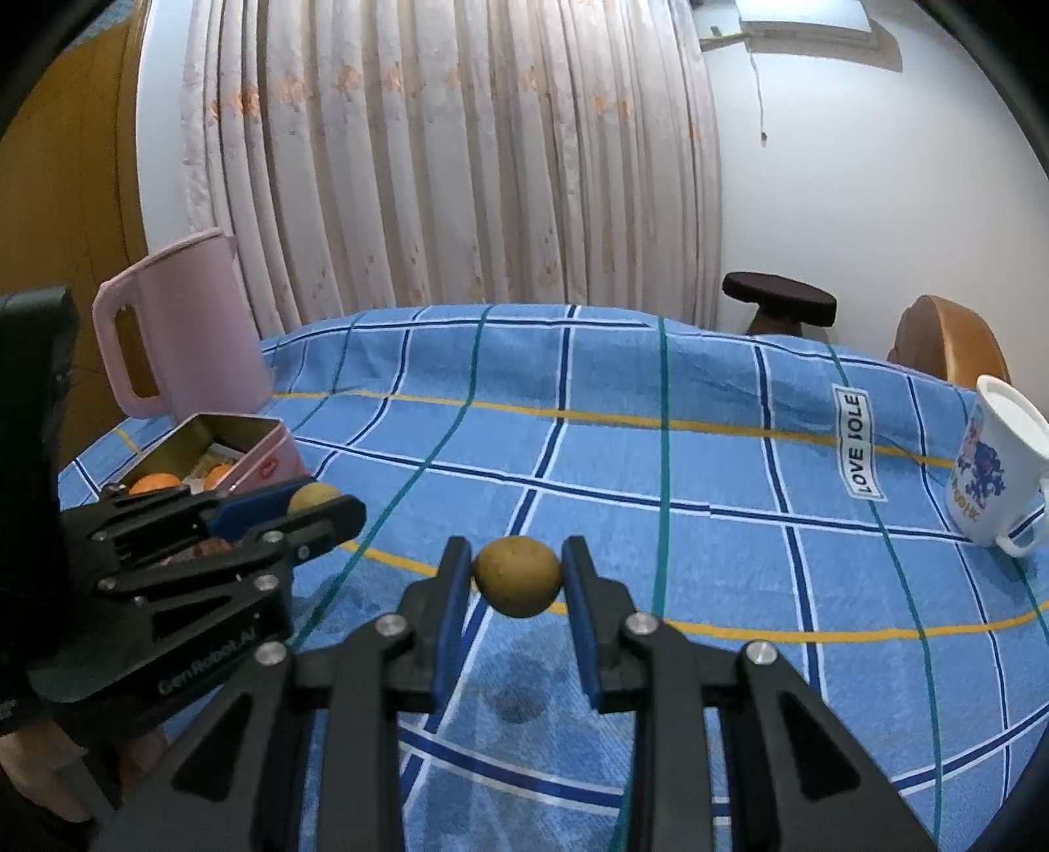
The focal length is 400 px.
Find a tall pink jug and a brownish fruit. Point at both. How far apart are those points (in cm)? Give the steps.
Tall pink jug: at (195, 320), depth ~ 29.5 cm
Brownish fruit: at (515, 569), depth ~ 11.1 cm
Gap across the image ~ 35.9 cm
Depth gap = 29.5 - 11.1 = 18.4 cm
Distance = sqrt(gap across the image**2 + depth gap**2) = sqrt(35.9**2 + 18.4**2) = 40.3 cm
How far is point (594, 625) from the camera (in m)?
0.079
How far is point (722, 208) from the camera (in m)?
1.815
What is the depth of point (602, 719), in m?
0.122
